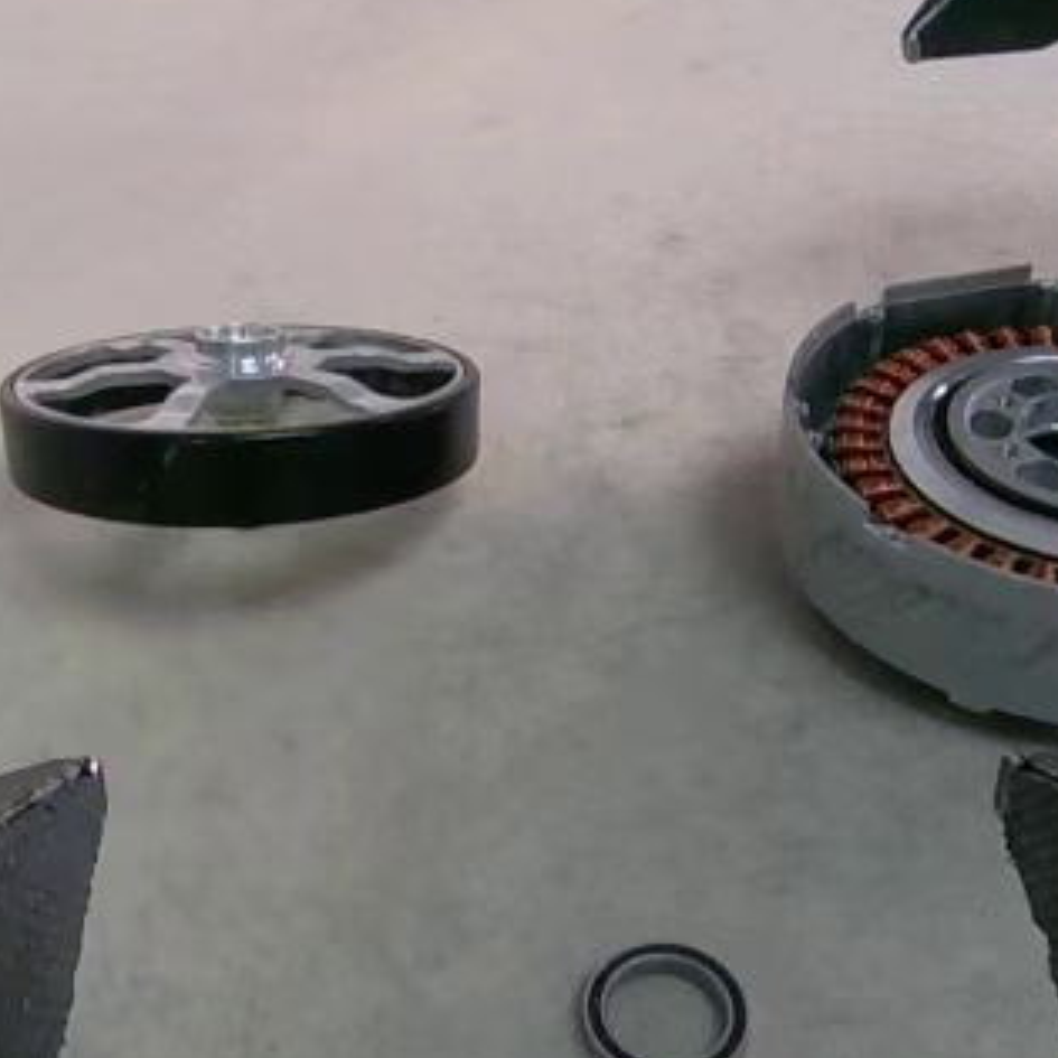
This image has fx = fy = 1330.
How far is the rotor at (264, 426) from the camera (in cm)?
21.5
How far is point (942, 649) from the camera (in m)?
0.18
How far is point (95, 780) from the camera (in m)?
0.10
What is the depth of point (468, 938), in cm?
17.1
